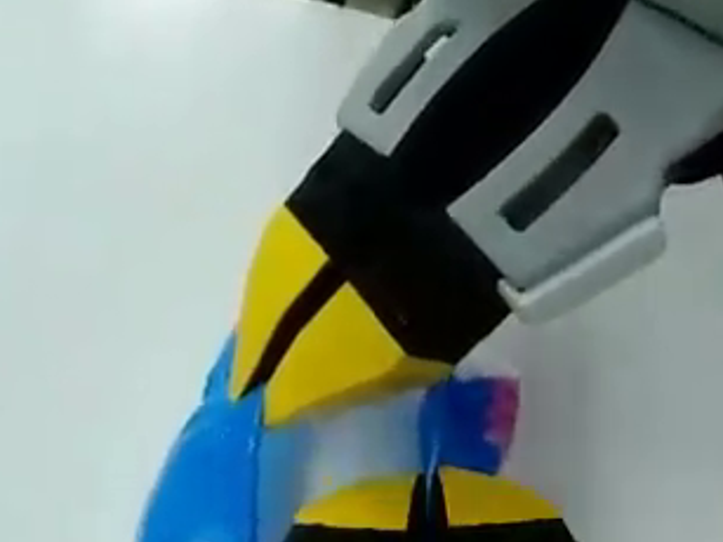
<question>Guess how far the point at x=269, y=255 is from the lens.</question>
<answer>Approx. 10.9 cm</answer>
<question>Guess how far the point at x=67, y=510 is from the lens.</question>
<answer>Approx. 14.8 cm</answer>
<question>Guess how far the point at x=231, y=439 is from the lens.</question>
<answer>Approx. 10.8 cm</answer>
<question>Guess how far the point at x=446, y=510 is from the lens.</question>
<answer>Approx. 8.8 cm</answer>
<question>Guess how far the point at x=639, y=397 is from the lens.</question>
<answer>Approx. 21.9 cm</answer>
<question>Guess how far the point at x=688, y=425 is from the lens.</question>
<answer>Approx. 21.1 cm</answer>
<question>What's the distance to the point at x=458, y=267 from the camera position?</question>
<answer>Approx. 8.6 cm</answer>
